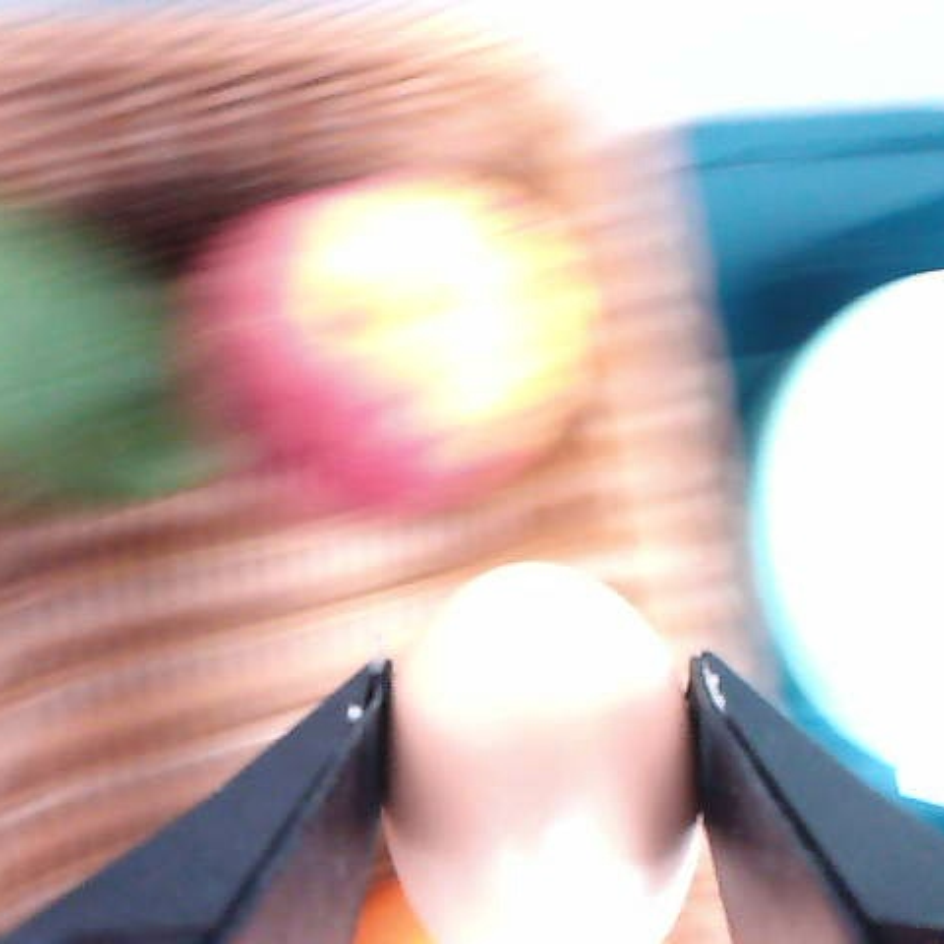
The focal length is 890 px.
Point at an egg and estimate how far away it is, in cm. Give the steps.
Location: (537, 817)
Endpoints: (392, 753), (691, 753)
Apparent size = 691 − 392 = 299 px
Actual size ≈ 3.7 cm
Depth = focal length × actual size ÷ apparent size = 890 × 3.7 ÷ 299 = 11.0 cm
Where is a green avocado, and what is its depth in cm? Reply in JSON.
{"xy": [36, 378], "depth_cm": 17.1}
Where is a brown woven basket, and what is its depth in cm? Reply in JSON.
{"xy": [97, 659], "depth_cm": 21.2}
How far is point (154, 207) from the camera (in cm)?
21.1
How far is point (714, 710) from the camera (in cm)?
10.7
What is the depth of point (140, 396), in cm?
18.6
